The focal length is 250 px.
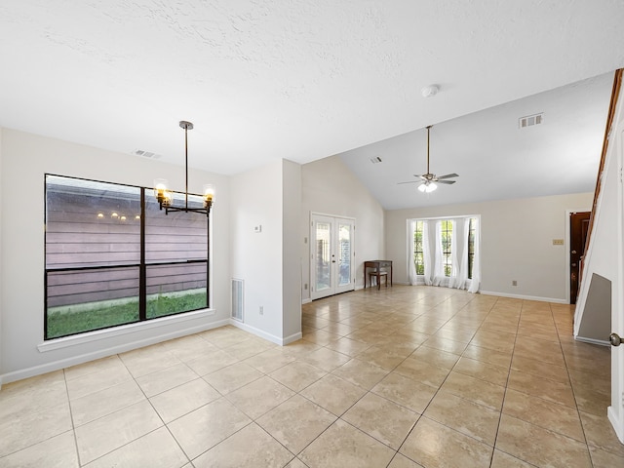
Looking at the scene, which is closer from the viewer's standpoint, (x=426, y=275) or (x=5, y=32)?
(x=5, y=32)

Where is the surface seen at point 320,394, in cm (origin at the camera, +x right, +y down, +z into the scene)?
(8, 153, 237)

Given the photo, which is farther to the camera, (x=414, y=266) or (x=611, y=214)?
(x=414, y=266)

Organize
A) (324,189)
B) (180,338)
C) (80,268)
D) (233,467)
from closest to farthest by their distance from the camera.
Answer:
1. (233,467)
2. (80,268)
3. (180,338)
4. (324,189)

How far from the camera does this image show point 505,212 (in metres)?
6.44

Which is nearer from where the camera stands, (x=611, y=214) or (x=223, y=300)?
(x=611, y=214)

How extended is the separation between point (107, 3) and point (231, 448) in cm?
278

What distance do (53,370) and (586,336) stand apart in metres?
6.92

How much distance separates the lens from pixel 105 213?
335 centimetres

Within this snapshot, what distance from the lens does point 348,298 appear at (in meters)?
6.20

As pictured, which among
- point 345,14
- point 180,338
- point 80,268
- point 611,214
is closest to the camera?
point 345,14

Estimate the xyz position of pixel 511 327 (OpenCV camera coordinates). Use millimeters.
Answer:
(3340, 1560, 4160)

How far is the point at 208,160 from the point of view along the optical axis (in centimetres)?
366

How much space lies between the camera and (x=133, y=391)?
8.00 ft

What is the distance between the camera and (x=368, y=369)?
111 inches

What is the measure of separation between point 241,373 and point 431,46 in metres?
3.33

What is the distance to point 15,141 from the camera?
8.80 feet

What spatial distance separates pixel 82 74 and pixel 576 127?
646cm

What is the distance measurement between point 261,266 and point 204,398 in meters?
1.84

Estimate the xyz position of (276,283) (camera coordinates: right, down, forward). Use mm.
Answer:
(-516, 715, 3604)

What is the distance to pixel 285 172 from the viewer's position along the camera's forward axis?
11.7 ft

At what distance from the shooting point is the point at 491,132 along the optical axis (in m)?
4.58

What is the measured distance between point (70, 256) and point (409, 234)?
8.09 m
